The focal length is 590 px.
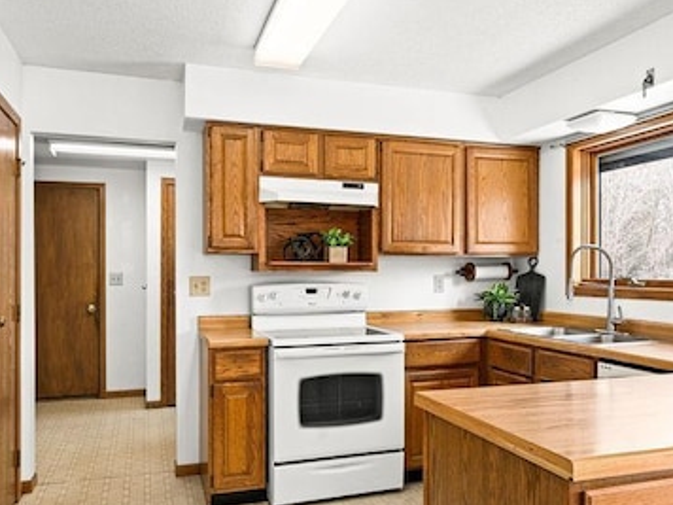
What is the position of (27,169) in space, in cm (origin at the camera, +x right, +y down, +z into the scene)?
(-182, -49, 350)

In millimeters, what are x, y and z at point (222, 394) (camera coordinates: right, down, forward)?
(-603, 750, 3110)

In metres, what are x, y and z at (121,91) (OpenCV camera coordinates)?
(-1.32, -0.99, 3.66)

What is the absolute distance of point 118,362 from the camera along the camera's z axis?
18.7 ft

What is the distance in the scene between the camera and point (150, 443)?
168 inches

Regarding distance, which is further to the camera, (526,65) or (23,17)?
(526,65)

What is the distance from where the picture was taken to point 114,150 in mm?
4751

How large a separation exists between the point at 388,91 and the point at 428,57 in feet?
1.85

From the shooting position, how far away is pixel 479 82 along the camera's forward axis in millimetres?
3730

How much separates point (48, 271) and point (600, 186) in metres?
4.77

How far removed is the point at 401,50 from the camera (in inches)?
125

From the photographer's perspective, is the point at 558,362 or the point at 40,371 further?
the point at 40,371

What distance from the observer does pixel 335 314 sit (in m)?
3.79

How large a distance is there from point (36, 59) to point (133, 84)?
1.77 ft

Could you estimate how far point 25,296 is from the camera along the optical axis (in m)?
3.44

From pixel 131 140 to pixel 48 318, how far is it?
2663 mm

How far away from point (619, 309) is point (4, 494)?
135 inches

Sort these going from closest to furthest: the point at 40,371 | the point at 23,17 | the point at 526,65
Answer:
the point at 23,17 → the point at 526,65 → the point at 40,371

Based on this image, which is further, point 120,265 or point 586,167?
point 120,265

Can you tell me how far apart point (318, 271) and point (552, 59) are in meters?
1.85

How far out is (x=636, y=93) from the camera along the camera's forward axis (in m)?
2.89

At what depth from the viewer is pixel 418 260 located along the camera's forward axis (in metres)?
4.10

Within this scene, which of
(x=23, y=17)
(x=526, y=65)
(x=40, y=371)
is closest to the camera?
(x=23, y=17)
